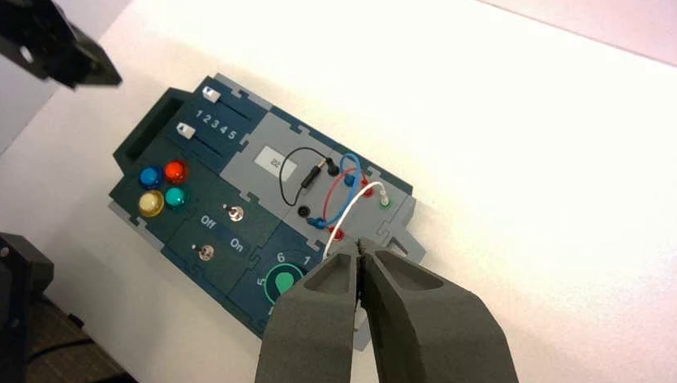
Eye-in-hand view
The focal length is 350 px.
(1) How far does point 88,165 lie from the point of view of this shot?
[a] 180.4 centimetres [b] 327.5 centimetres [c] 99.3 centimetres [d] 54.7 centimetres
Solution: d
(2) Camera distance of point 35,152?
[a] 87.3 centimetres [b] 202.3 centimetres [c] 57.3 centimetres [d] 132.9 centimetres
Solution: c
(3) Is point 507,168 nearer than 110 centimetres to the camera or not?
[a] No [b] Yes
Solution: b
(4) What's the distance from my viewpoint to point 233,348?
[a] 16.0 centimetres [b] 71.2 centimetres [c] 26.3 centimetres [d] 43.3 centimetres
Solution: d
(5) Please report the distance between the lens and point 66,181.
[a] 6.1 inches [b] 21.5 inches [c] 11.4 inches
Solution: b
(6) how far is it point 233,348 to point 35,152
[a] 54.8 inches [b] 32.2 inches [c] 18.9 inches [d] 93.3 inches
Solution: c
